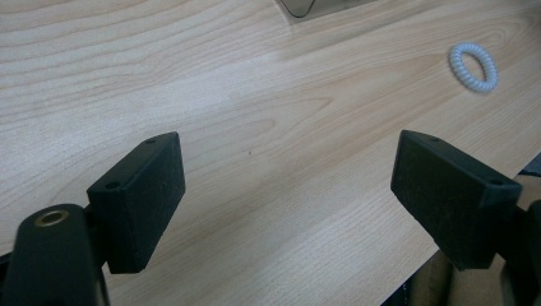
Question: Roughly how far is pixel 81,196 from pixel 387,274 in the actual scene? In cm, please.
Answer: 17.3

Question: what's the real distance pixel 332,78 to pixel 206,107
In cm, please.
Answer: 9.7

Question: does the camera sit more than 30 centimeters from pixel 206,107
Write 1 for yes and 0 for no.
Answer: 0

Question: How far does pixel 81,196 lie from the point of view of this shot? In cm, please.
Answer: 13.1

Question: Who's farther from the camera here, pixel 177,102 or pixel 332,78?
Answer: pixel 332,78

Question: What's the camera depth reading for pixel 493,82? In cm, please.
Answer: 25.6

